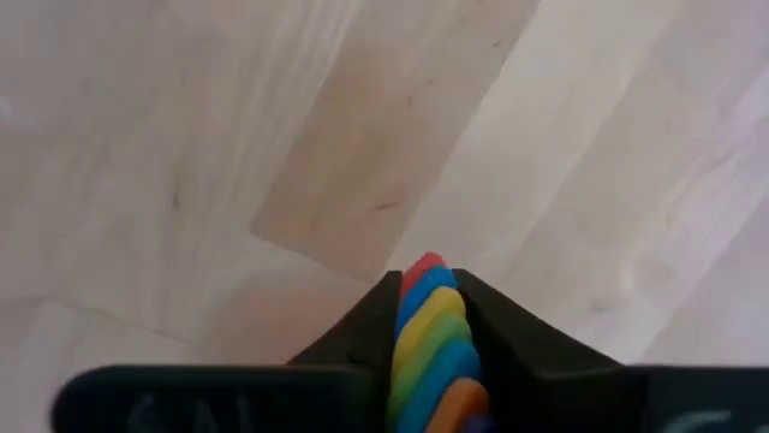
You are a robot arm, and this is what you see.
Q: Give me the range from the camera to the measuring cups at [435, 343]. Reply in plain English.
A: The measuring cups at [435, 343] sits about 7.6 centimeters away.
